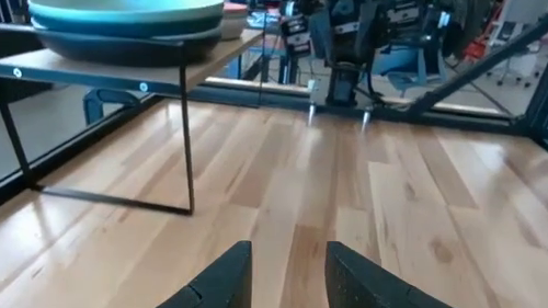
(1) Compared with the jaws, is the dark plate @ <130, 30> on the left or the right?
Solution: left
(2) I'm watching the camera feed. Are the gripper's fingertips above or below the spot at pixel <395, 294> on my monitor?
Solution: above
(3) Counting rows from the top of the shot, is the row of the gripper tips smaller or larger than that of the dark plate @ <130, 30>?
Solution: larger
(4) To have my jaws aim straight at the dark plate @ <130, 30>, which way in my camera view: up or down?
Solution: up
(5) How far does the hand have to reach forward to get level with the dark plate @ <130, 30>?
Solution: 244mm
